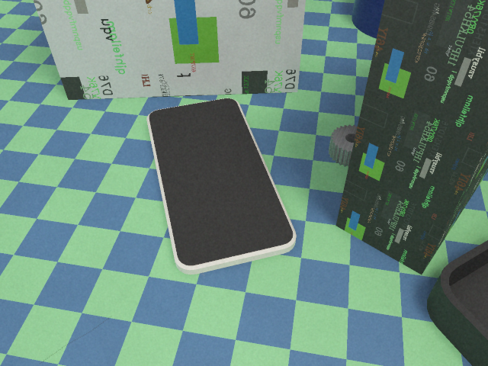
Prompt: distance the phone at column 216, row 187 and the spot at column 380, row 113
Options: 3.8cm | 8.6cm | 5.8cm | 13.0cm
Response: 13.0cm

Prompt: Looking at this photo, what's the depth of the spot at column 325, row 215?
Options: 122.6cm | 30.8cm | 61.5cm | 244.6cm
Response: 30.8cm

Prompt: How much is the distance from the spot at column 167, row 41 to the spot at column 434, row 78?
Options: 10.9cm | 22.9cm | 48.4cm | 5.1cm
Response: 22.9cm

Prompt: Tell me the distance from the viewpoint to the phone at column 216, row 187.
Options: 31.6cm | 51.2cm | 83.0cm
Response: 31.6cm

Prompt: Find the distance between the spot at column 295, row 149 and the camera.
Options: 35.4cm | 63.5cm
Response: 35.4cm

